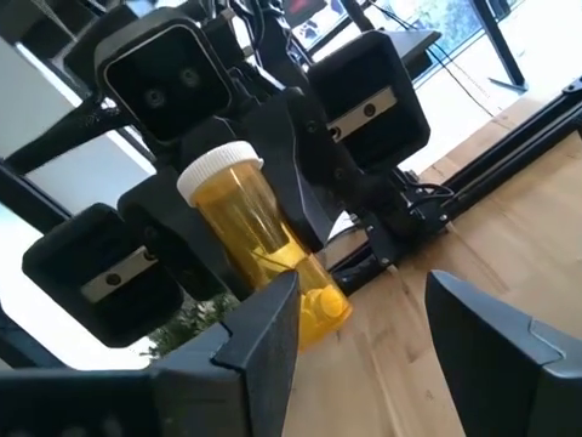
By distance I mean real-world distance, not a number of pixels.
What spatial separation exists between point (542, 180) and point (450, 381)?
1.716 ft

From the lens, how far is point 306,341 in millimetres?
108

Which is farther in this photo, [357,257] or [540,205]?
[357,257]

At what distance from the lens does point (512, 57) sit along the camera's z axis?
2.281 metres

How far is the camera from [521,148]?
22.03 inches

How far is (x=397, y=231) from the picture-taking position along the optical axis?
0.582 metres

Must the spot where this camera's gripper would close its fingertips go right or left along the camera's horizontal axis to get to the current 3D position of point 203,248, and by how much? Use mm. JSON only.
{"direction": "left", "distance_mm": 51}

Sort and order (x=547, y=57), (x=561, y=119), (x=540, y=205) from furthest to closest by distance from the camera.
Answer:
(x=547, y=57) > (x=561, y=119) > (x=540, y=205)

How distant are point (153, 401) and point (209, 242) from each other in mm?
100

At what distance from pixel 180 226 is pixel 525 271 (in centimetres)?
41.6

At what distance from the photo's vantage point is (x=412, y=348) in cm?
45.8

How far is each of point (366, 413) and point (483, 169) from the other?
40.0 cm

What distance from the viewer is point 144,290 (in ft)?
0.580

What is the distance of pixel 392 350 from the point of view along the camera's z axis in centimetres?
47.9

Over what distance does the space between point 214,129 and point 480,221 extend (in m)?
0.475

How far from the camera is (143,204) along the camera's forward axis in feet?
0.535

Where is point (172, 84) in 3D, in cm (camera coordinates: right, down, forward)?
(-5.1, -5.8, 17.6)

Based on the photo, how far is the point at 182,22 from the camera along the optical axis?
0.551 feet

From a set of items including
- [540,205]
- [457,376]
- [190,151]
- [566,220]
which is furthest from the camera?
[540,205]

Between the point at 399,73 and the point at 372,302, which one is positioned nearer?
the point at 399,73

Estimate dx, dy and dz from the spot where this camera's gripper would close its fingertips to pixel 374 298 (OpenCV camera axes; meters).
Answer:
(0.101, 0.098, 0.463)

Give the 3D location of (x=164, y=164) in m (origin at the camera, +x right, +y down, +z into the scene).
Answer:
(-0.055, -0.024, 0.180)

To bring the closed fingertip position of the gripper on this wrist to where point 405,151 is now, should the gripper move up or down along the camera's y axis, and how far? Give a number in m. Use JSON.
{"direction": "up", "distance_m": 0.050}

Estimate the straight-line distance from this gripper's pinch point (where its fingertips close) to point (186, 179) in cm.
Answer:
6.1

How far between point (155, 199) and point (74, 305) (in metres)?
0.058

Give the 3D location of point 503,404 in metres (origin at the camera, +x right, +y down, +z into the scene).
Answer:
(0.038, 0.033, 0.065)

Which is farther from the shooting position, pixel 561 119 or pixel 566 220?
pixel 561 119
